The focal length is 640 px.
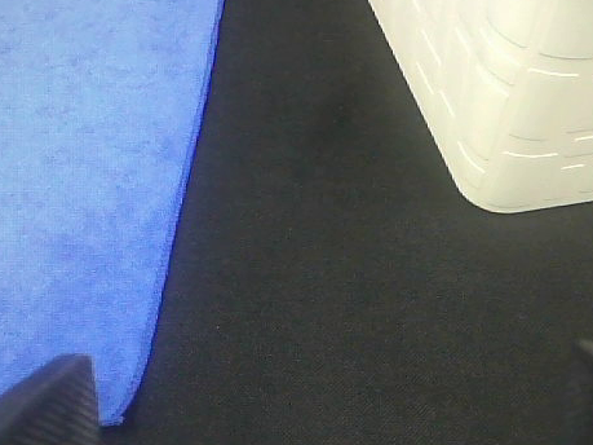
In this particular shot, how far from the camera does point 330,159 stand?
48.3 centimetres

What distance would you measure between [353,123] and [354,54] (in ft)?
0.28

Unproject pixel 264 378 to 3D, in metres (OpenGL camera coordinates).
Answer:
(-0.018, -0.089, -0.371)

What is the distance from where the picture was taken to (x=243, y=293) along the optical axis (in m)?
0.41

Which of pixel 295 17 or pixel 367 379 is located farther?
pixel 295 17

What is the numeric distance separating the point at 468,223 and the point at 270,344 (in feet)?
0.54

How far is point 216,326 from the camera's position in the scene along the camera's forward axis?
1.289ft

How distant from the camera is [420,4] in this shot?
0.45 meters

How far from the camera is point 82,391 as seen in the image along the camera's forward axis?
114 mm

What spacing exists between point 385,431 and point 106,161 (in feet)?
0.91

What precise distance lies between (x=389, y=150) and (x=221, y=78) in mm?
155

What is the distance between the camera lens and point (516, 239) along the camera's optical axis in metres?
0.43

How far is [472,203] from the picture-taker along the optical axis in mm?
452

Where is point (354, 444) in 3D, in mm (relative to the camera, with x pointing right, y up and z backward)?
(31, -120, -348)

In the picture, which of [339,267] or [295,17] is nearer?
[339,267]

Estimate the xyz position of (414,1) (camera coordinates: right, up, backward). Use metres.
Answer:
(0.085, 0.160, -0.469)

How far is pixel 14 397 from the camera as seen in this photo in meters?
0.10

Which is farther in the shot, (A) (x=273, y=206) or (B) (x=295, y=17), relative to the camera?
(B) (x=295, y=17)

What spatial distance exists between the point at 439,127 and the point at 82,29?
0.33 meters

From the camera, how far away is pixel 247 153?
485 millimetres

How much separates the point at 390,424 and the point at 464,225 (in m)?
0.15
